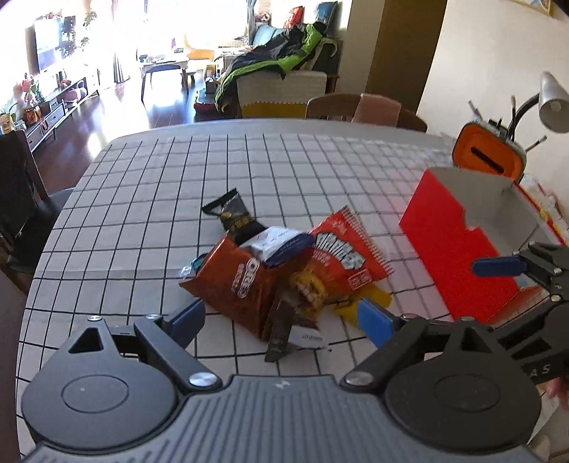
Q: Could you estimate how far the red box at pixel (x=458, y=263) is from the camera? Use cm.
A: 27.3 centimetres.
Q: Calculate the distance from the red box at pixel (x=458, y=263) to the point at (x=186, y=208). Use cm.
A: 37.6 centimetres.
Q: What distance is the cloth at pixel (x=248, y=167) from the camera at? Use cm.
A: 45.9 centimetres.
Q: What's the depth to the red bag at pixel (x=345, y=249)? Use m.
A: 0.280 metres.
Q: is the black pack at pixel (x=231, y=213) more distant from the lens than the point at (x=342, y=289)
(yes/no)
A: Yes.
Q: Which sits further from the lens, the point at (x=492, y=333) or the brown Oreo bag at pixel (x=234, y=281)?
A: The brown Oreo bag at pixel (x=234, y=281).
